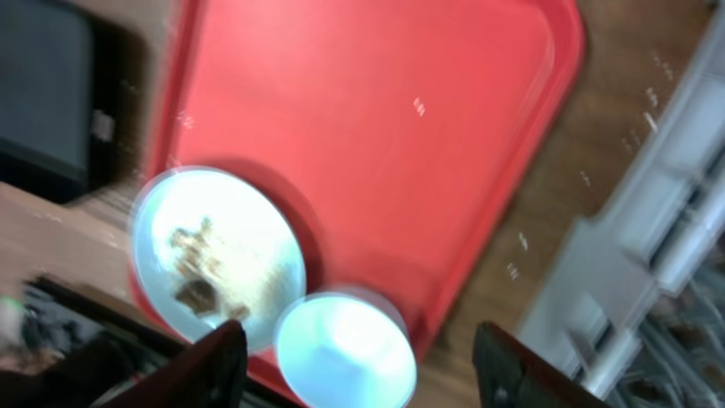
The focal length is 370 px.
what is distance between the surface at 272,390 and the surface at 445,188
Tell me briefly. About 273 millimetres apart.
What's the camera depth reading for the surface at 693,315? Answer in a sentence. It's about 266 millimetres away.
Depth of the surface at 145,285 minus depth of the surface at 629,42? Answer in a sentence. The gap is 129 millimetres.
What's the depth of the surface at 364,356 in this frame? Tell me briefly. Approximately 351 millimetres.
